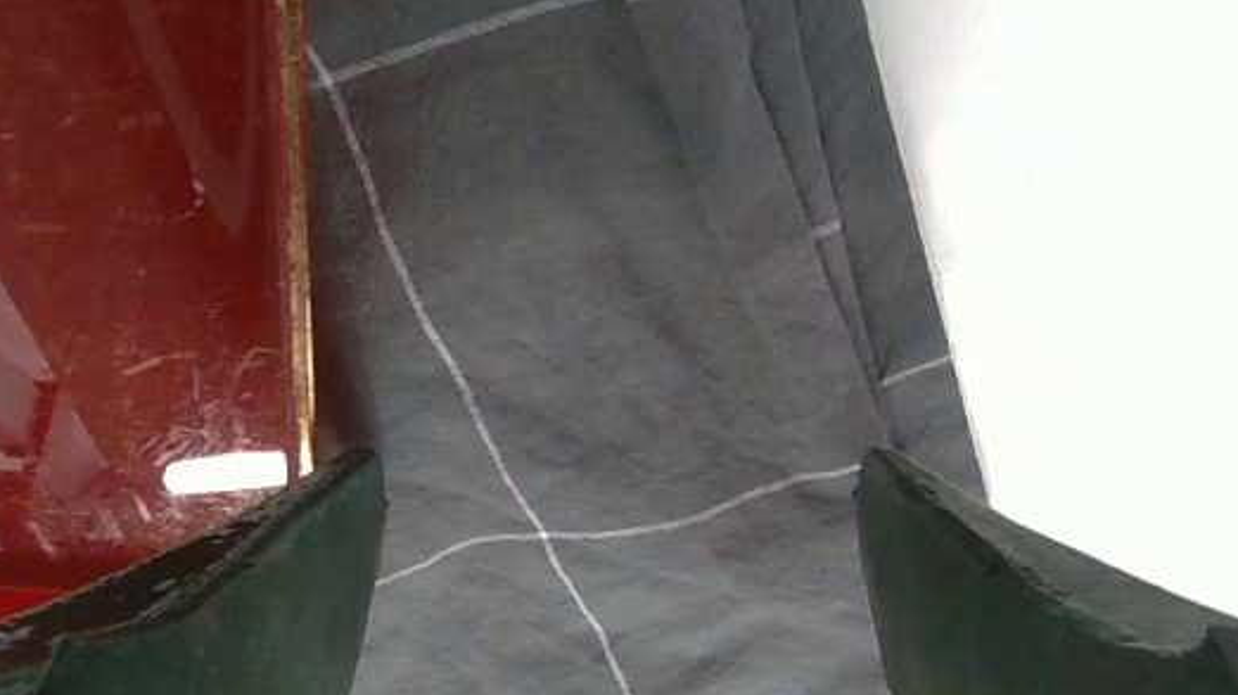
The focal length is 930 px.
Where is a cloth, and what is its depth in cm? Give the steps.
Position in the image: (629, 316)
Opposite edges: (317, 314), (936, 298)
Size in pixels = sqrt((936 - 317)^2 + (314 - 298)^2) = 619 px
Actual size ≈ 9.6 cm
Distance = focal length * actual size / size in pixels = 930 * 9.6 / 619 = 14.4 cm
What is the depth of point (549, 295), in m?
0.140
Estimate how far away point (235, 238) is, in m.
0.131
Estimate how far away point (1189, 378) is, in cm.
16.5
